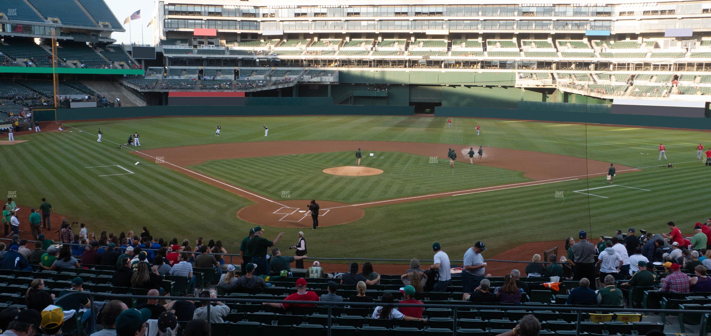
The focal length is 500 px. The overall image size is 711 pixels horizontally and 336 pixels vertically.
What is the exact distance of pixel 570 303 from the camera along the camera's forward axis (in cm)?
940

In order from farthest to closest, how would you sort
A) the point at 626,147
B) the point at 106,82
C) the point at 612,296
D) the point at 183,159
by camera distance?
the point at 106,82, the point at 626,147, the point at 183,159, the point at 612,296

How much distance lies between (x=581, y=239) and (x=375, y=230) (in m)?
9.88

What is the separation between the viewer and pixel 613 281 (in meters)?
9.98

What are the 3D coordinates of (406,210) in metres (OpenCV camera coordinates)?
(2.48, 2.07, 24.50)

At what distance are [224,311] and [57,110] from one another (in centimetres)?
6381

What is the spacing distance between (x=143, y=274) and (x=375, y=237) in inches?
470

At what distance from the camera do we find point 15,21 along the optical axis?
66.4 metres

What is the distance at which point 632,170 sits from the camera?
35156 millimetres

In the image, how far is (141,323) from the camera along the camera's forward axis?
5.48 metres

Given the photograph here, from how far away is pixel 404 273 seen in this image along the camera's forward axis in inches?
665

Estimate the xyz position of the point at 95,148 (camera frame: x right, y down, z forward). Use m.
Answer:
(-21.84, -1.65, 42.31)

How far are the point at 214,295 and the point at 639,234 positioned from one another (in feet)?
55.5

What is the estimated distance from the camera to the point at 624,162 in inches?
1543

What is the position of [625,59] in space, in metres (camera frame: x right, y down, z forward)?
(40.58, -16.35, 75.75)

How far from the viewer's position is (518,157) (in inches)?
1651

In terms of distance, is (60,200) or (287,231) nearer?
(287,231)

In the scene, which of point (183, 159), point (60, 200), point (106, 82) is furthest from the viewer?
point (106, 82)

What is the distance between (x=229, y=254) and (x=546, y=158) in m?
34.2

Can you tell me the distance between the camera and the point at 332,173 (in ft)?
111

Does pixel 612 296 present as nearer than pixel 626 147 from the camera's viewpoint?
Yes

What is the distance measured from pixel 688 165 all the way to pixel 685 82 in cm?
3836

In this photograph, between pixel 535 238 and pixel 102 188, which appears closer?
pixel 535 238
